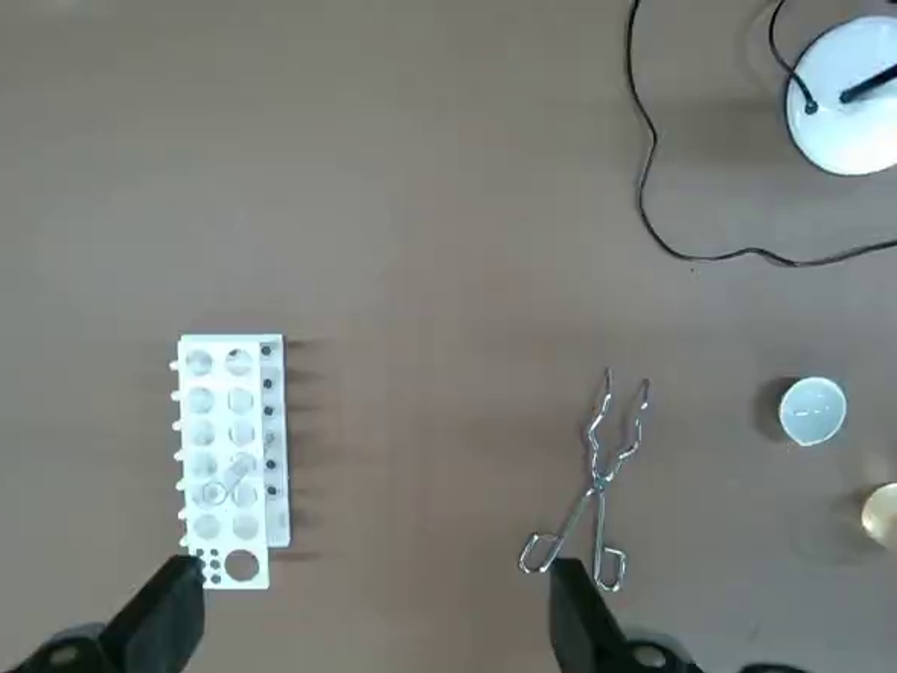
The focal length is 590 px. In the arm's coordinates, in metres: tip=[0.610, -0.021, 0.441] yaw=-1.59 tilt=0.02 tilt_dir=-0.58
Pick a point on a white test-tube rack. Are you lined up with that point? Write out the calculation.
White test-tube rack: pixel (232, 462)
Where the gripper would land: (406, 377)
Gap right in the picture ≈ -0.149 m
Gap up in the picture ≈ -0.062 m
Picture right, in the arm's axes = (cos(yaw), sin(yaw)) = (cos(-1.59), sin(-1.59)) = (-0.019, -1.000)
Picture up, in the arm's axes = (-sin(yaw), cos(yaw)) = (1.000, -0.019)
Move = gap right × picture right + gap up × picture up = -0.149 × (-0.019, -1.000) + (-0.062) × (1.000, -0.019) = (-0.059, 0.150) m
Goal = tip + move = (0.610, -0.021) + (-0.059, 0.150) = (0.551, 0.129) m
Distance to move = √((-0.059)² + 0.150²) = 0.161 m
Lined up (within 0.02 m)? 0.161 ≥ 0.02, so no
